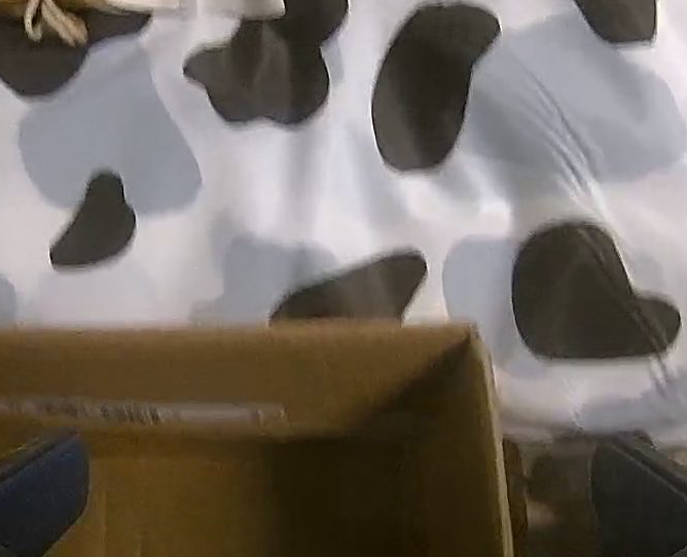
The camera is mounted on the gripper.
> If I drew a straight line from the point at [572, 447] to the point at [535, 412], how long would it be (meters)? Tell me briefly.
approx 0.035 meters
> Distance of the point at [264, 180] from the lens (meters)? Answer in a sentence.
The camera is 0.286 meters from the point at [264, 180].
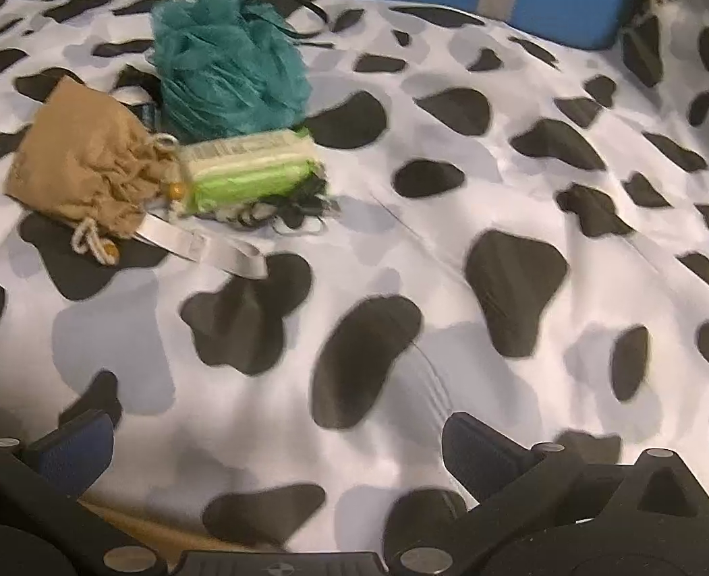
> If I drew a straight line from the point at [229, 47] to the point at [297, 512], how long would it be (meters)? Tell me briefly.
approx 0.274 meters
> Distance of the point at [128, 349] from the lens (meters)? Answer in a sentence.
The camera is 0.243 meters from the point at [128, 349].
